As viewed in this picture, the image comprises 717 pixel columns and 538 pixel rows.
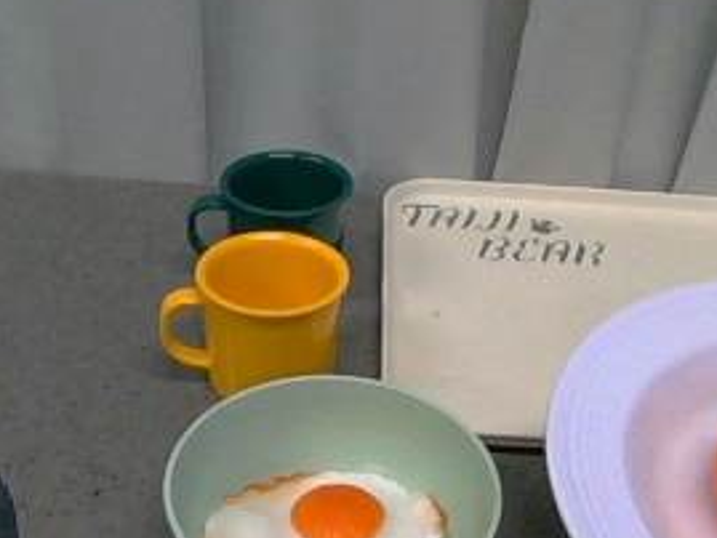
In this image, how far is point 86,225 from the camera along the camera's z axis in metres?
0.705

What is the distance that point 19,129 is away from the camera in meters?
0.745

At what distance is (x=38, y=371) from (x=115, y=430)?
0.225 feet

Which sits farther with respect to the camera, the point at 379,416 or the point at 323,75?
the point at 323,75

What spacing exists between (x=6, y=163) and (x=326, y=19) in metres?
0.255

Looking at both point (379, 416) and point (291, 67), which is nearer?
point (379, 416)

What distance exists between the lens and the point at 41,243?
0.682 meters

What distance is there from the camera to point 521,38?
2.300 ft

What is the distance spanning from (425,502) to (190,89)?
14.53 inches

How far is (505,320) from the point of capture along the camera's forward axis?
62.5 centimetres

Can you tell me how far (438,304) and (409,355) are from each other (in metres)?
0.055

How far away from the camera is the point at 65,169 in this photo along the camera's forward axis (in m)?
0.761

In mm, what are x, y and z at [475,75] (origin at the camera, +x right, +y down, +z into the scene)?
(76, -126, 703)

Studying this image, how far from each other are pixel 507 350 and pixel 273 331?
153 millimetres

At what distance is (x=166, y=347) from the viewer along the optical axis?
54.7 centimetres

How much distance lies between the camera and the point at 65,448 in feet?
1.676

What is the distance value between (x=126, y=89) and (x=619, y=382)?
43.5 cm

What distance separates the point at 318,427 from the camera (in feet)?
1.560

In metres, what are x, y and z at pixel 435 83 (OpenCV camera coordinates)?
(0.051, -0.121, 0.707)

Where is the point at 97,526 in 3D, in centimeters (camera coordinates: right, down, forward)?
(-11.6, 11.4, 46.7)
